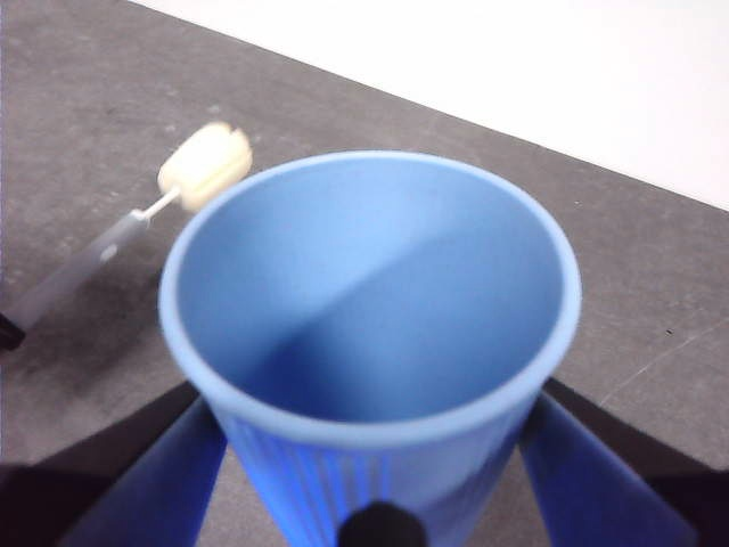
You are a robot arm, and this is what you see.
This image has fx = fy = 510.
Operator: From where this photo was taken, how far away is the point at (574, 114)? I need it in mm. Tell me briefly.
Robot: The point at (574, 114) appears at a camera distance of 707 millimeters.
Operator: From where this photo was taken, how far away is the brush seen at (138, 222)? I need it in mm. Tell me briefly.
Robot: The brush seen at (138, 222) appears at a camera distance of 389 millimeters.
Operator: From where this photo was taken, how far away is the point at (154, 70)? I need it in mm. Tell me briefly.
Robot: The point at (154, 70) appears at a camera distance of 709 millimeters.
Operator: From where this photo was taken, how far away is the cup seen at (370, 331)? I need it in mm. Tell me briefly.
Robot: The cup seen at (370, 331) appears at a camera distance of 146 millimeters.
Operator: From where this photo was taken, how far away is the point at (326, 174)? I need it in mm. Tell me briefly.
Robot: The point at (326, 174) appears at a camera distance of 117 millimeters.
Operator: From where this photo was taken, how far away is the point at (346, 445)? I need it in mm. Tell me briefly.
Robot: The point at (346, 445) appears at a camera distance of 65 millimeters.
